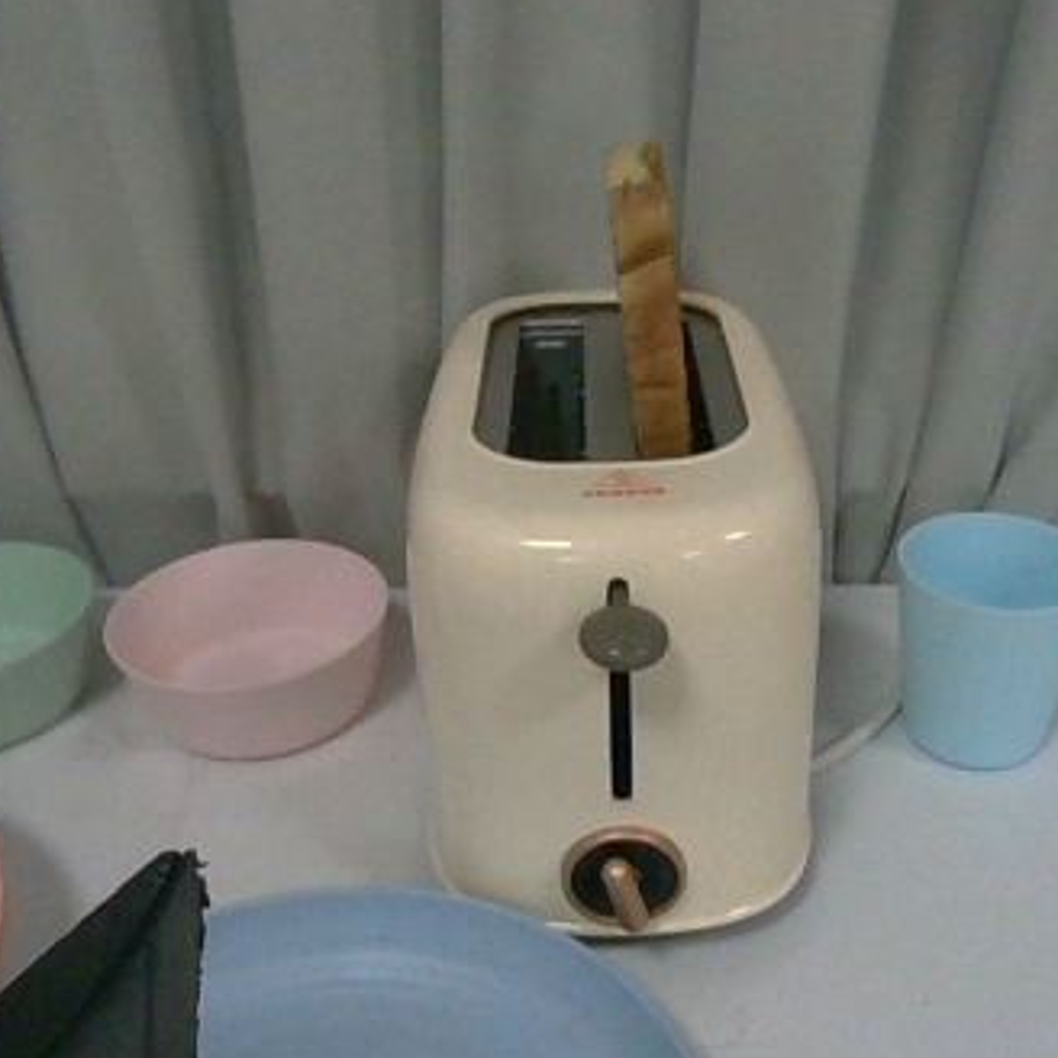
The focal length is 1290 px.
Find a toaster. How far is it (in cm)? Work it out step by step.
Position in the image: (617, 604)
Edges: (411, 612), (817, 612)
Size in the image = 817 − 411 = 406 px
Real size ≈ 12.0 cm
Distance from the camera = focal length × real size / size in the image = 1290 × 12.0 / 406 = 38.1 cm
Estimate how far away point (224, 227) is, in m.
0.512
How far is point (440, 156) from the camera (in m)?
0.489
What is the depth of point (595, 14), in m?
0.461
